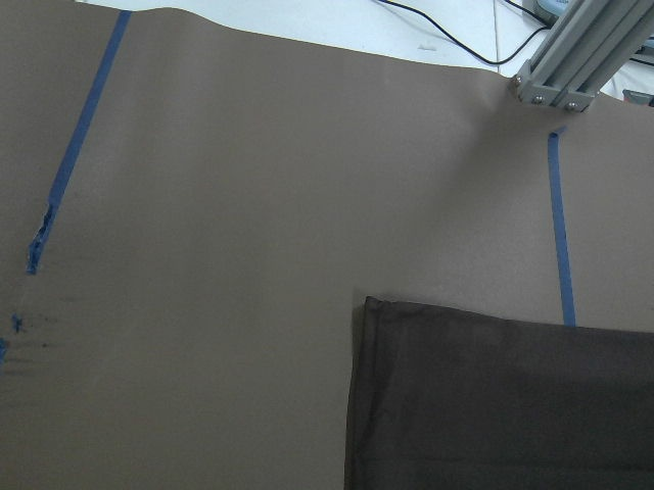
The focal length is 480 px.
Prompt: Could you figure out which of point x=332, y=219 and point x=406, y=473 is farther away?
Response: Point x=332, y=219.

Prompt: From this vantage point, how far off is point x=411, y=189? A rough figure will do. Say it as you would aloud.
Response: Sixteen inches.

Prompt: I want to know how far point x=241, y=164 is from the camera. A rough figure will do. Say it as you would aloud.
Response: Fifteen inches.

Prompt: Please tell me the depth of point x=310, y=264 as seen from the camera. A rough figure will do. Say it as you would aloud.
Response: Fourteen inches.

Prompt: From the camera, how far is point x=309, y=89? A rough figure will do. Say it as you would aloud.
Response: Seventeen inches.

Prompt: How far into the scene is point x=594, y=233, counting from the camera? A rough figure will do. Say it as you would aloud.
Response: Sixteen inches.

